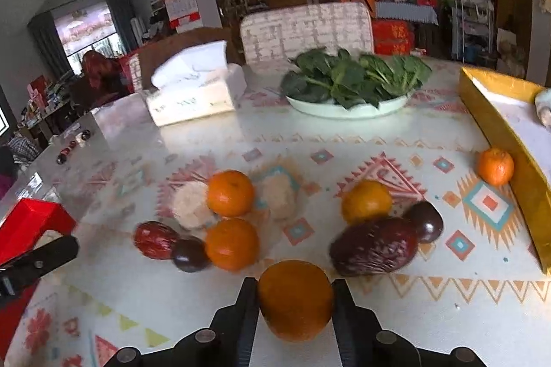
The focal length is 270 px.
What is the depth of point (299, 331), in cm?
10.2
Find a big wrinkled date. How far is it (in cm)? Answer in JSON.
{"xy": [376, 247], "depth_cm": 13.2}
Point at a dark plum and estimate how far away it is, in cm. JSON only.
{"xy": [190, 254], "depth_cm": 15.7}
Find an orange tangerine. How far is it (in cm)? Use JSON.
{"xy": [296, 308], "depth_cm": 9.9}
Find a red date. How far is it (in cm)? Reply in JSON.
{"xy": [155, 241], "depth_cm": 17.2}
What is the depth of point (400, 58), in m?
0.251
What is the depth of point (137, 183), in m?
0.272
